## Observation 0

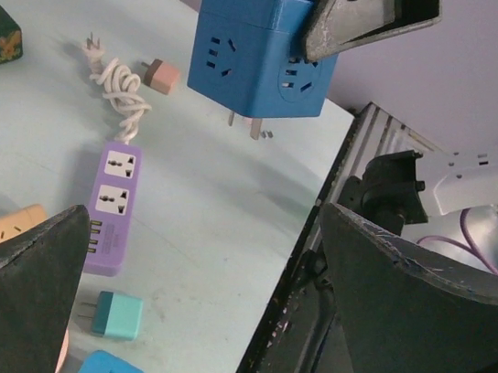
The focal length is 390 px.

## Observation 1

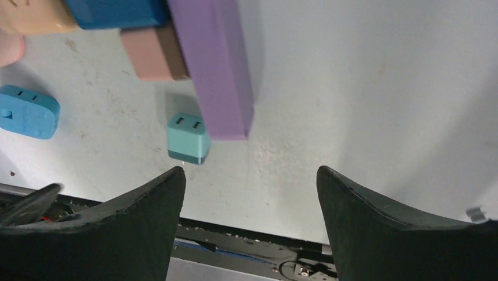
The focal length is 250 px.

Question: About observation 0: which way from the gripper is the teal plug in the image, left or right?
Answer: left

